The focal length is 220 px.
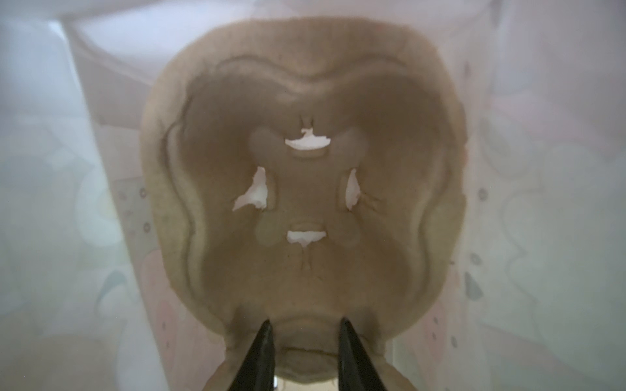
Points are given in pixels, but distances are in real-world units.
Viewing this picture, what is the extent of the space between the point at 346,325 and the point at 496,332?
0.163m

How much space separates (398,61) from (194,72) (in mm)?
62

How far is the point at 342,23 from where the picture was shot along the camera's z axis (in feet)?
0.200

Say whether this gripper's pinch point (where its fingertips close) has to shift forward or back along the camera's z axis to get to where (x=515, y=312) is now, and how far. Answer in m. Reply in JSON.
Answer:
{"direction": "forward", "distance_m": 0.078}

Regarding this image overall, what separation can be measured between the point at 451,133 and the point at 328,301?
3.07 inches

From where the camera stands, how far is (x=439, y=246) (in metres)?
0.087

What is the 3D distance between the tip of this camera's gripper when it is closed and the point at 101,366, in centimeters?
16.8

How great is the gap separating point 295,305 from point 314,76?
8.4 cm

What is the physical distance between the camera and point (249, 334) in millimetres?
94

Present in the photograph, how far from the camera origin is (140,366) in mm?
156

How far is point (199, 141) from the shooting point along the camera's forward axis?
0.078 metres

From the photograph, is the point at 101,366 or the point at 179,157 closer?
the point at 179,157

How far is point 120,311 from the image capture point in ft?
0.544

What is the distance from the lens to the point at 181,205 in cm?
8.1

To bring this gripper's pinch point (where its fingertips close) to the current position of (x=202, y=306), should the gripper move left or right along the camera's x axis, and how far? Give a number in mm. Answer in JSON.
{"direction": "left", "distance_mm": 42}

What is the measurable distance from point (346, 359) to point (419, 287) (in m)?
0.041

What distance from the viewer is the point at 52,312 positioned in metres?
0.165

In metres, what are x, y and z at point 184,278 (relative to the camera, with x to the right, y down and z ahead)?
(-0.048, 0.026, 0.086)

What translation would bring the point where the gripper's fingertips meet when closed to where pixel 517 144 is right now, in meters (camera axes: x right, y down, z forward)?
(0.152, -0.093, 0.062)

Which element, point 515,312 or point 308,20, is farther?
point 515,312

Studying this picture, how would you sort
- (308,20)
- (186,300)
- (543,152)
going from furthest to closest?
(543,152) → (186,300) → (308,20)

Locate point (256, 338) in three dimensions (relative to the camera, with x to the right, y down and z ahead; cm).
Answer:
(-1.9, 4.6, 8.2)

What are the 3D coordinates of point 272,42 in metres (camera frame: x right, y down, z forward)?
(-0.010, -0.045, 0.064)

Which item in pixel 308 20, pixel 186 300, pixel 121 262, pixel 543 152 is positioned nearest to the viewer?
pixel 308 20

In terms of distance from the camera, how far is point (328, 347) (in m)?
0.092

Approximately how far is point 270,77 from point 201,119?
0.088ft
